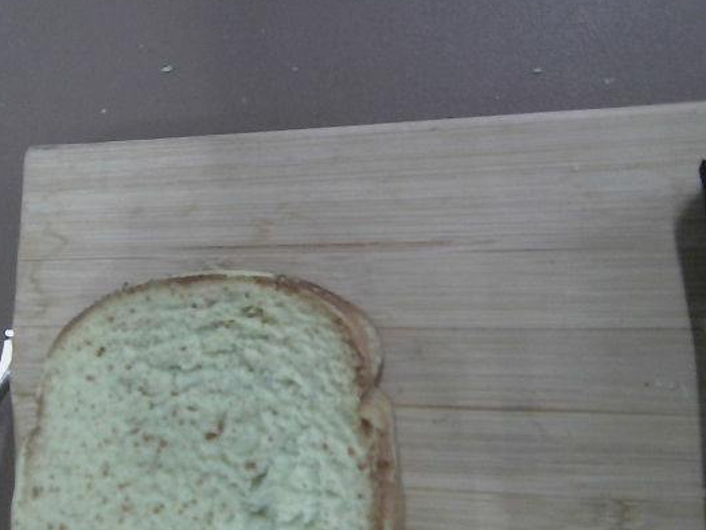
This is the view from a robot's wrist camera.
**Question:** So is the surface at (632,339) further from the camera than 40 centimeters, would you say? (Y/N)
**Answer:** N

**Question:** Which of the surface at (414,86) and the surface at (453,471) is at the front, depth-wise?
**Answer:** The surface at (453,471) is closer.

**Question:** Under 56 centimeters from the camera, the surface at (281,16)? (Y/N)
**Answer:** Y

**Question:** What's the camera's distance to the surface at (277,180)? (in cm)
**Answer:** It's about 20.3 centimeters away.

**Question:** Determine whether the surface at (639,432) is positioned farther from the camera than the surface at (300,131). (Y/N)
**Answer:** N

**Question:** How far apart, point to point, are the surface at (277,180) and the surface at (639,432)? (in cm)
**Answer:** Straight line: 13.1 centimeters.

